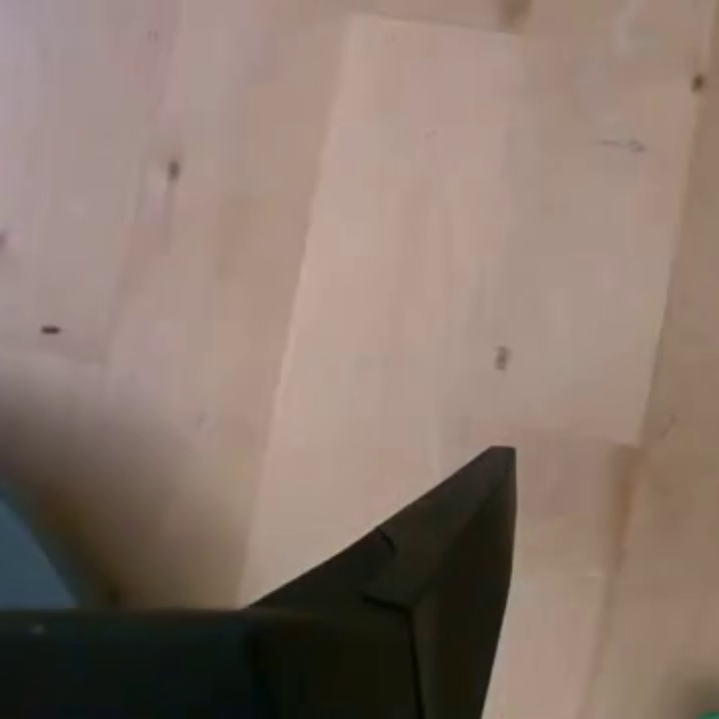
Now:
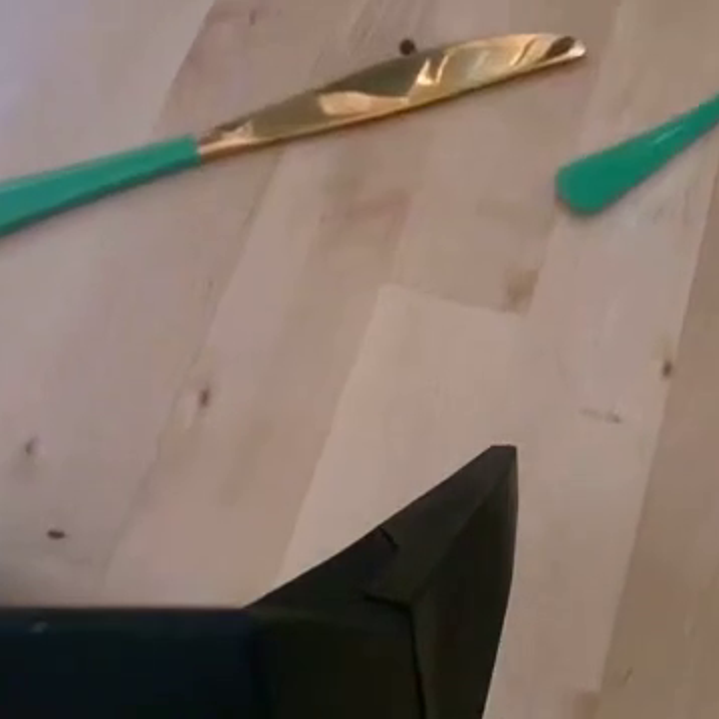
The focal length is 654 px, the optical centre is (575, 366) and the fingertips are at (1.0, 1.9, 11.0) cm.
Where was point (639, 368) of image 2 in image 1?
[665, 86]
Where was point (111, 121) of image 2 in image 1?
out of view
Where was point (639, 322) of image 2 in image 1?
[662, 31]
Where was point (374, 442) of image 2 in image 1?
[366, 205]
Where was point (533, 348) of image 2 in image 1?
[537, 75]
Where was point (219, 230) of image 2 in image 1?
out of view
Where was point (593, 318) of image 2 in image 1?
[606, 31]
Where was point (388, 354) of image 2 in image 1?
[369, 99]
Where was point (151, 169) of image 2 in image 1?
out of view
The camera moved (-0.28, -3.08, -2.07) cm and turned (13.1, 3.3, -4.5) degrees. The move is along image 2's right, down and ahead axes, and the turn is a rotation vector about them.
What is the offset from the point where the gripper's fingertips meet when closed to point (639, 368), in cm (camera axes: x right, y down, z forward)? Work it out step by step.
Match in image 1: (665, 86)
Lens distortion: small
With the camera's turn undone = (665, 86) rotated by (-13.1, -3.3, 4.5) degrees = (637, 257)
Shift in y = 257 - 368 = -111 px
Pixels from centre = 257 - 366 = -109 px
Depth = (focal length * move down - pixels from centre * move ahead) / shift = (654 * (-3.08) - (-109) * (-2.07)) / (-111) = (-2014.32 - 225.63) / (-111) = -2239.95 / (-111) = 20.2 cm
Right of the camera = (x - centre x) * depth / focal length = (639 - 575) * 20.2 / 654 = 2.0 cm
Down from the camera = (y - centre y) * depth / focal length = (368 - 366) * 20.2 / 654 = 0.1 cm
From the fingertips = (right, down, depth) - fingertips = (2.0, 0.1, 20.2) - (1.0, 1.9, 11.0) = (1.0, -1.8, 9.2) cm
Between the fingers? no
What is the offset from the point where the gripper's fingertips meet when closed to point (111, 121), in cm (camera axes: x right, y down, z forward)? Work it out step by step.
Match in image 1: out of view, so can't triangulate
Estimated depth ≈ 21.8 cm
Right of the camera ≈ -15.7 cm
Down from the camera ≈ -8.3 cm
From the fingertips = (right, down, depth) - fingertips = (-15.7, -8.3, 21.8) - (1.0, 1.9, 11.0) = (-16.7, -10.2, 10.8) cm
Between the fingers? no
